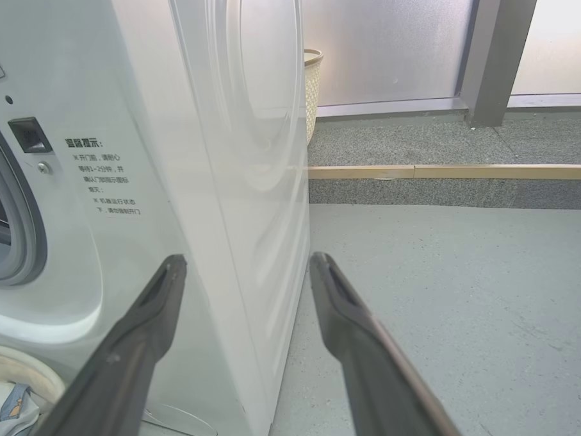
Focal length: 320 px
[request] Okay, the surface at (337, 414) versus the surface at (580, 99): which one's closer to the camera?
[reply] Of the surface at (337, 414) and the surface at (580, 99), the camera is closer to the surface at (337, 414).
[request] How far off is the surface at (201, 369) from whoever took this picture?
[reply] Relative to the camera, the surface at (201, 369) sits at a depth of 28.1 centimetres.
[request] Checking: how far is the surface at (10, 379) from my camera right now?
[reply] The surface at (10, 379) appears at a camera distance of 38.3 centimetres.
[request] What's the z-distance of the surface at (507, 29) from the camera?
[reply] The surface at (507, 29) lies at roughly 84.0 centimetres from the camera.
[request] Camera-to-surface at (407, 401) range?
[reply] The distance from the camera to the surface at (407, 401) is 6.6 centimetres.
[request] What's the distance from my viewpoint to the surface at (568, 29)?
[reply] The surface at (568, 29) is at a depth of 91.5 centimetres.
[request] Please estimate how far the surface at (337, 414) lies from the surface at (507, 29).
[reply] distance from the surface at (337, 414) to the surface at (507, 29) is roughly 96.9 centimetres
